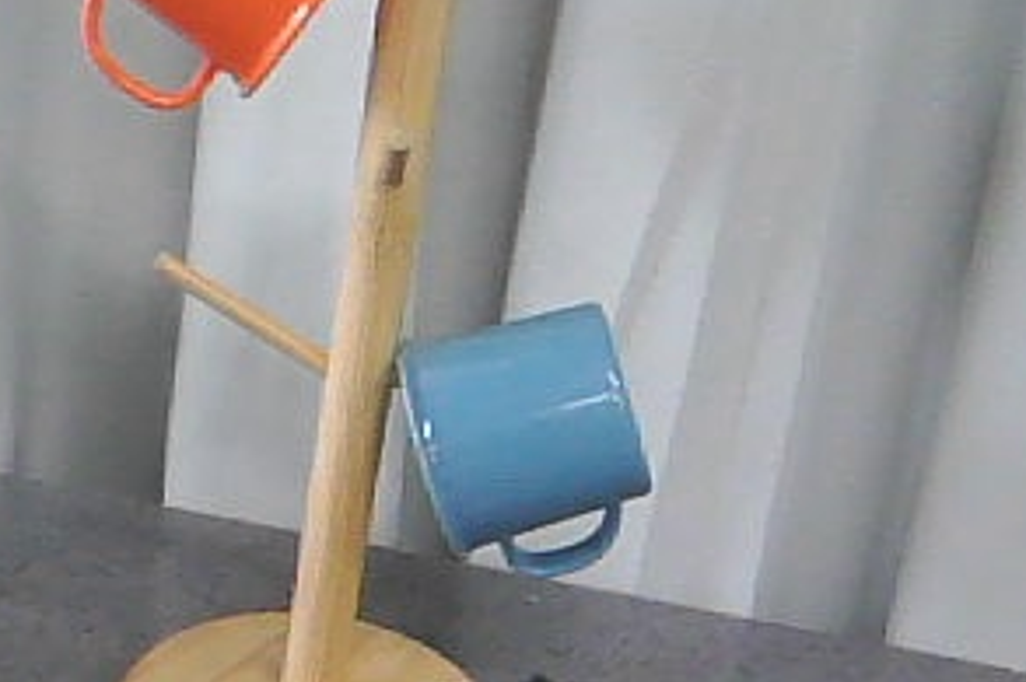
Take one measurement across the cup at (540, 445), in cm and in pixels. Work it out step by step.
Actual span ≈ 6.8 cm
Edges: (424, 474), (635, 422)
Span in the image = sqrt((635 - 424)^2 + (474 - 422)^2) = 217 px
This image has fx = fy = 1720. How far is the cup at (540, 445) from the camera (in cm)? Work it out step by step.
Depth = focal length * actual span / span in the image = 1720 * 6.8 / 217 = 53.9 cm
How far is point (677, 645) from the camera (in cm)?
70.1
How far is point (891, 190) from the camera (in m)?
0.679
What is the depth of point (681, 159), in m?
0.654
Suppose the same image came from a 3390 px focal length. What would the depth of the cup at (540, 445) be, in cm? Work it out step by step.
Depth = focal length * actual span / span in the image = 3390 * 6.8 / 217 = 106.2 cm
